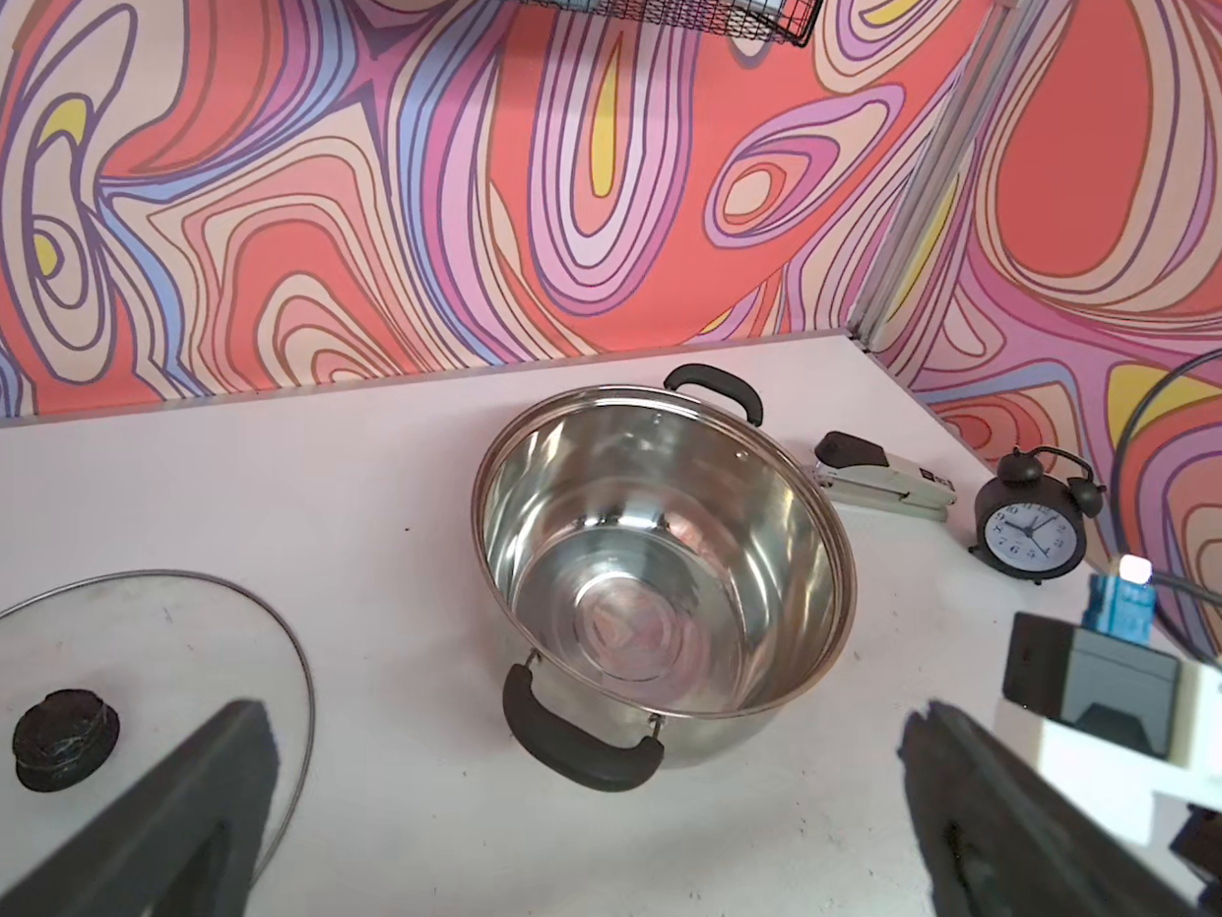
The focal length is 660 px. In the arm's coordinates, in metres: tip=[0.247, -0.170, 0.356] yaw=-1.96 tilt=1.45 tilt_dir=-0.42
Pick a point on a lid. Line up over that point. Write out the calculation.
Lid: pixel (66, 692)
Spot straight below the gripper: below the picture
Gap right in the picture ~ -0.240 m
Gap up in the picture ~ 0.158 m
Picture right, in the arm's axes = (cos(yaw), sin(yaw)) = (cos(-1.96), sin(-1.96)) = (-0.379, -0.925)
Picture up, in the arm's axes = (-sin(yaw), cos(yaw)) = (0.925, -0.379)
Move = gap right * picture right + gap up * picture up = -0.240 * (-0.379, -0.925) + 0.158 * (0.925, -0.379) = (0.237, 0.162) m
Goal = tip + move = (0.247, -0.170) + (0.237, 0.162) = (0.484, -0.008) m
Length of the move = sqrt(0.237**2 + 0.162**2) = 0.287 m
Lined up to begin with (within 0.02 m)? 0.287 >= 0.02, so no
